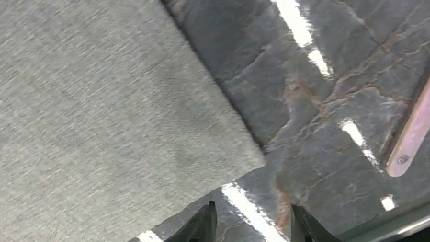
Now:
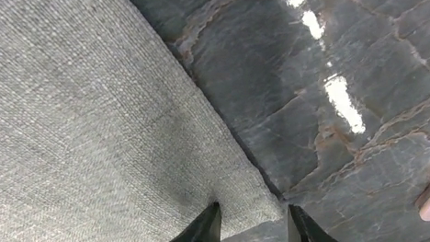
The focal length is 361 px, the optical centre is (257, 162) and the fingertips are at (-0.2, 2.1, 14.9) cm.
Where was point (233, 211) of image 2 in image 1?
[222, 161]
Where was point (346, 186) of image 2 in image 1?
[318, 140]
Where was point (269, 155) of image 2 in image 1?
[248, 106]
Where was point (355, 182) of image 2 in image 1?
[324, 137]
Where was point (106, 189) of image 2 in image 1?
[117, 131]
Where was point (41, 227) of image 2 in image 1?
[65, 172]
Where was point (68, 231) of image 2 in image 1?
[86, 177]
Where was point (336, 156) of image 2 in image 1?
[304, 109]
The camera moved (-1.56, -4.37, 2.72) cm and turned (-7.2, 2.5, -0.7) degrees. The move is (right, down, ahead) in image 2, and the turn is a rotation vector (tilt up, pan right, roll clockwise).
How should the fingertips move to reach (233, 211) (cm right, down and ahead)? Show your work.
In image 1: (222, 161)
Lens distortion: small
With the camera's turn undone = (222, 161) rotated by (7.2, -2.5, 0.7) degrees = (206, 115)
Disparity in y = 115 − 211 = -96 px
Pixels from centre = 115 − 162 = -47 px
Depth = (focal length × move down − pixels from centre × move ahead) / disparity = (361 × (-4.37) − (-47) × 2.72) / (-96) = (-1577.57 − (-127.84)) / (-96) = -1449.73 / (-96) = 15.1 cm
Right of the camera = (x − centre x) × depth / focal length = (233 − 257) × 15.1 / 361 = -1.0 cm
Down from the camera = (y − centre y) × depth / focal length = (211 − 162) × 15.1 / 361 = 2.0 cm
From the fingertips = (right, down, depth) − fingertips = (-1.0, 2.0, 15.1) − (-0.2, 2.1, 14.9) = (-0.8, -0.1, 0.2) cm
Is that point where the fingertips would close? yes
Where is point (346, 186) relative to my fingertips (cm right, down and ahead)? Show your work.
In image 1: (318, 140)
Lens distortion: small
With the camera's turn undone = (318, 140) rotated by (7.2, -2.5, 0.7) degrees = (303, 95)
Disparity in y = 95 − 186 = -91 px
Pixels from centre = 95 − 162 = -67 px
Depth = (focal length × move down − pixels from centre × move ahead) / disparity = (361 × (-4.37) − (-67) × 2.72) / (-91) = (-1577.57 − (-182.24)) / (-91) = -1395.33 / (-91) = 15.3 cm
Right of the camera = (x − centre x) × depth / focal length = (346 − 257) × 15.3 / 361 = 3.8 cm
Down from the camera = (y − centre y) × depth / focal length = (186 − 162) × 15.3 / 361 = 1.0 cm
From the fingertips = (right, down, depth) − fingertips = (3.8, 1.0, 15.3) − (-0.2, 2.1, 14.9) = (4.0, -1.1, 0.4) cm
Is that point where the fingertips would close? maybe
